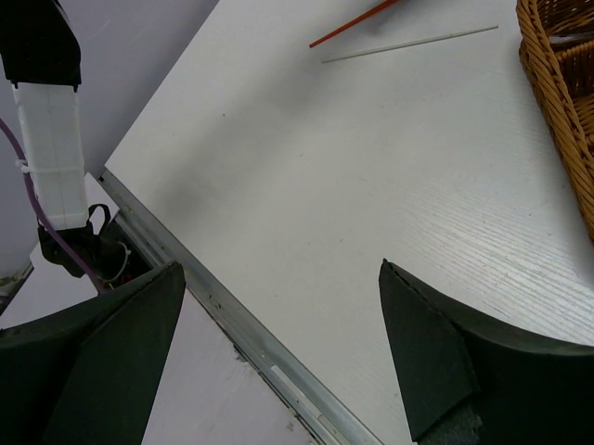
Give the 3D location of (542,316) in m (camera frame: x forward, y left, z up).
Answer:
(0.297, -0.203, -0.073)

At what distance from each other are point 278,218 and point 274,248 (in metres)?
0.042

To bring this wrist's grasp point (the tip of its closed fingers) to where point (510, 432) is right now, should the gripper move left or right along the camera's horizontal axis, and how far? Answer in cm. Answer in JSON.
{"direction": "right", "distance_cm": 4.4}

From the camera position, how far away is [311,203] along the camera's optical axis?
1.497ft

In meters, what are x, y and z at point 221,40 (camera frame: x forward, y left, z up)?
(0.708, 0.149, 0.369)

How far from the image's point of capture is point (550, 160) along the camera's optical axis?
1.102 ft

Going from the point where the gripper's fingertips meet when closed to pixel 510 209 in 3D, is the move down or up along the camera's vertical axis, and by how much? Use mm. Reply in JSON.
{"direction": "up", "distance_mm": 35}

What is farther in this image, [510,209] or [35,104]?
[35,104]

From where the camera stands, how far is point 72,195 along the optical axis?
17.88 inches

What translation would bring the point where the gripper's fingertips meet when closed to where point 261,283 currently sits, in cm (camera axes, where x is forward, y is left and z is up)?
(30.3, 3.8, -5.2)

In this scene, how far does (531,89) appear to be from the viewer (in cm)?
36.9

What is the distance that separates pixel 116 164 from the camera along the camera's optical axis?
743mm

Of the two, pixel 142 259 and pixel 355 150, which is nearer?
pixel 355 150

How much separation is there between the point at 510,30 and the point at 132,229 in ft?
2.033

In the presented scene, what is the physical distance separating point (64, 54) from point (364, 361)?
16.65 inches

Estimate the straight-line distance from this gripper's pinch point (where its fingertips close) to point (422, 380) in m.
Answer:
0.069

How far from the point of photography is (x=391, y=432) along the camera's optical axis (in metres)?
0.322

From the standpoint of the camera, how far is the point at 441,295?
0.106m

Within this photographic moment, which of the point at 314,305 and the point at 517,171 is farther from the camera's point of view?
the point at 314,305

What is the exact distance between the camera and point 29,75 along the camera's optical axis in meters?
0.353

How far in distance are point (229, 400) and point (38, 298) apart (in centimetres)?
52.2

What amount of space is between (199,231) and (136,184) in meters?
0.220

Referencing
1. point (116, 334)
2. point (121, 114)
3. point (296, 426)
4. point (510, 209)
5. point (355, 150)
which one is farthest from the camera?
point (121, 114)

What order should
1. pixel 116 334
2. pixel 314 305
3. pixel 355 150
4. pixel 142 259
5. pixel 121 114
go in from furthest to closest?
pixel 121 114
pixel 142 259
pixel 355 150
pixel 314 305
pixel 116 334

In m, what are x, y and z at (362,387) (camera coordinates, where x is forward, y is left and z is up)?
(0.348, -0.063, -0.154)

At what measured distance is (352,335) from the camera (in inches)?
14.63

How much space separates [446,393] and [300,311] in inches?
13.13
